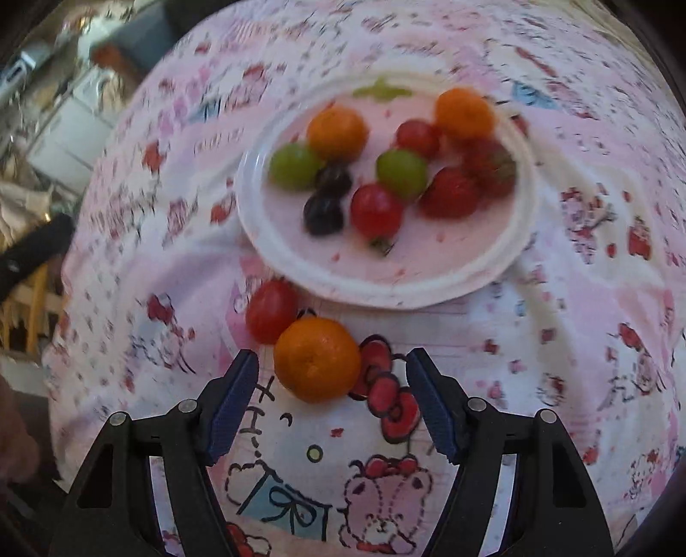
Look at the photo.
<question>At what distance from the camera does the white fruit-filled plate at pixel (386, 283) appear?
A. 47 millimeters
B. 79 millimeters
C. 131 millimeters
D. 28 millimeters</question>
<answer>C</answer>
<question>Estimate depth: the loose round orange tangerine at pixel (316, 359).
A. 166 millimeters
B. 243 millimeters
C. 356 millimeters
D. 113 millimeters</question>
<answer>D</answer>
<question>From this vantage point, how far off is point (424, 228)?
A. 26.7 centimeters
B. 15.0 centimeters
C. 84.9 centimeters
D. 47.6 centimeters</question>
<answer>B</answer>
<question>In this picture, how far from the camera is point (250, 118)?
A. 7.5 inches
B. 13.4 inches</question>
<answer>A</answer>
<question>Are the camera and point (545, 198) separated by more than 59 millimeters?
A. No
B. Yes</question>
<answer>B</answer>
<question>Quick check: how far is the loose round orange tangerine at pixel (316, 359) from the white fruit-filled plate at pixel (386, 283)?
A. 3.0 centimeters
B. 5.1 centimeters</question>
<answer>B</answer>
